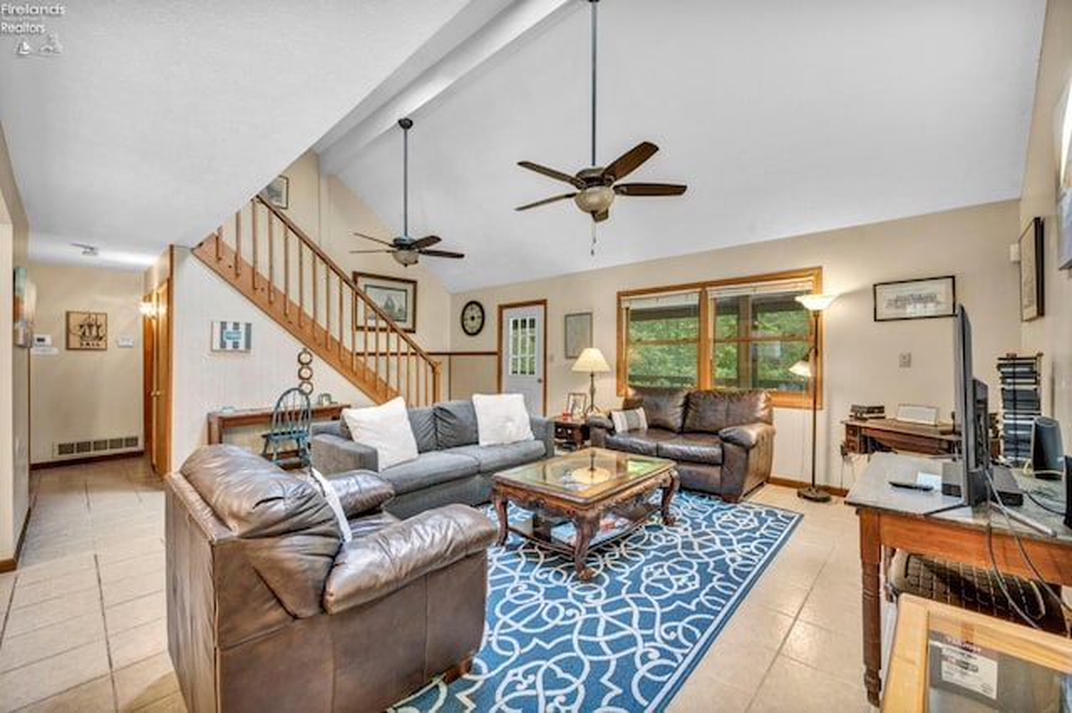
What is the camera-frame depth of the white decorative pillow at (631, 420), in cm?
462.3
